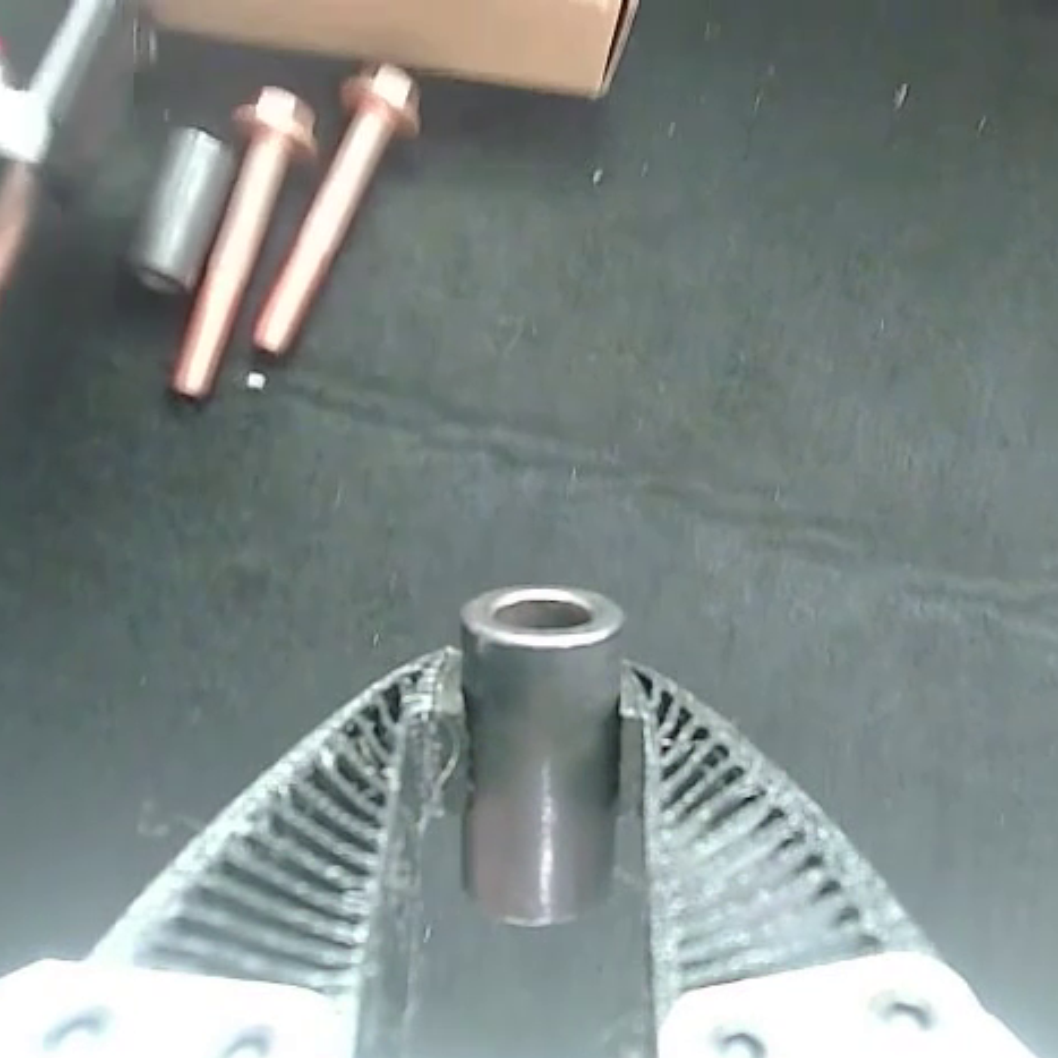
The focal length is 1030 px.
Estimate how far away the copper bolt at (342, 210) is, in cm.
26.0
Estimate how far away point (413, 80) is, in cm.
28.0
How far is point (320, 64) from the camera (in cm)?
27.5
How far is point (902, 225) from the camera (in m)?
0.290
